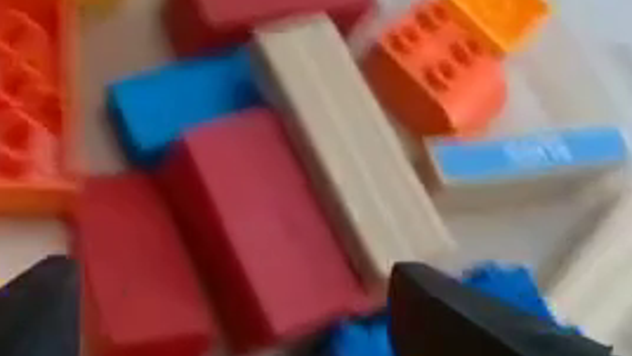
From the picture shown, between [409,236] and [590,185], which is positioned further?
[590,185]

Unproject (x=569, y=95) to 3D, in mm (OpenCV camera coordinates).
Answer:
(92, -31, 306)

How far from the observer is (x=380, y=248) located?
202 mm

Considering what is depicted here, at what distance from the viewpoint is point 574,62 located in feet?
1.03

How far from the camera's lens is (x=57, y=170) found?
198mm

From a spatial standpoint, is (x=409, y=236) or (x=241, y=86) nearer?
(x=409, y=236)

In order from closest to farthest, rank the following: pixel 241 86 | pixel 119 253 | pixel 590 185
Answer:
pixel 119 253 < pixel 241 86 < pixel 590 185

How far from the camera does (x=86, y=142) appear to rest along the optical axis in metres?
0.22

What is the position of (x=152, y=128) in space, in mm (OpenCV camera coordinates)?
(-47, -14, 216)

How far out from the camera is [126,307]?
0.19 m

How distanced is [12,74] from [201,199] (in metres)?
0.06

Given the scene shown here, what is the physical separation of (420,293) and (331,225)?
11.0cm

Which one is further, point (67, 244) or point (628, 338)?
point (628, 338)

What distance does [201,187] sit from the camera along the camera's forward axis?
20.2cm

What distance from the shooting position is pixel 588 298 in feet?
0.82

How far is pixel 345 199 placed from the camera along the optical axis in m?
0.20

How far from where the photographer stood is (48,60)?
0.689ft

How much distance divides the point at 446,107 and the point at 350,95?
0.05 metres

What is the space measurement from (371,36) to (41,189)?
13.8cm

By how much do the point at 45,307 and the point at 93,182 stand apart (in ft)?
0.44

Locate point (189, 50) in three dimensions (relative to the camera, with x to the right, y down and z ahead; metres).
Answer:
(-0.039, -0.040, 0.234)

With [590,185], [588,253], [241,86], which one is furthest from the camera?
[590,185]
